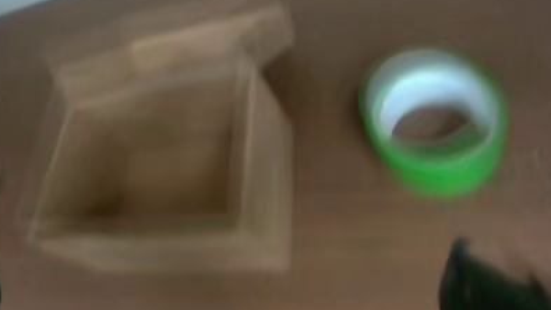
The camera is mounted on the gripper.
From the end effector fingertips to the tape roll located at (424,78) it is 32 centimetres.
